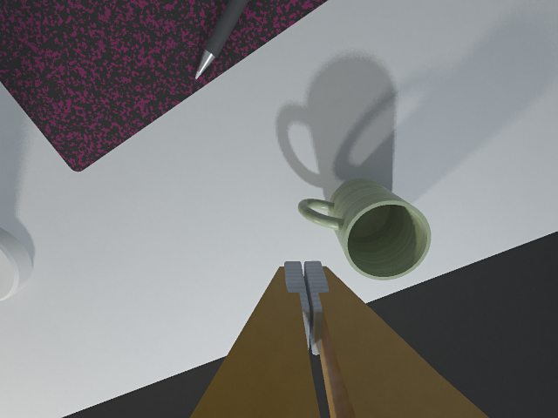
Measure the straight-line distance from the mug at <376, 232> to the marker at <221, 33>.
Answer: In the real scene, the mug at <376, 232> and the marker at <221, 33> are separated by 244 millimetres, point to point.
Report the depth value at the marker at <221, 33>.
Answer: The distance from the camera to the marker at <221, 33> is 251 millimetres.
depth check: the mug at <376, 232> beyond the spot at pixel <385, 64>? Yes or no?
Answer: yes
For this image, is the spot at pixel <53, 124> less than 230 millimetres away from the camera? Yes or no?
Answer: no
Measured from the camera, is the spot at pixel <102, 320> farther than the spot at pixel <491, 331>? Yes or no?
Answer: no
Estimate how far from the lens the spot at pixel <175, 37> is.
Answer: The spot at pixel <175, 37> sits 265 millimetres from the camera.
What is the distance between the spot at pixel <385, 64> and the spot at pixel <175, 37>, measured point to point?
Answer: Measured point to point, the spot at pixel <385, 64> and the spot at pixel <175, 37> are 196 millimetres apart.
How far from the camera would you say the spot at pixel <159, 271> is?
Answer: Along the camera's viewing axis, the spot at pixel <159, 271> is 336 millimetres out.
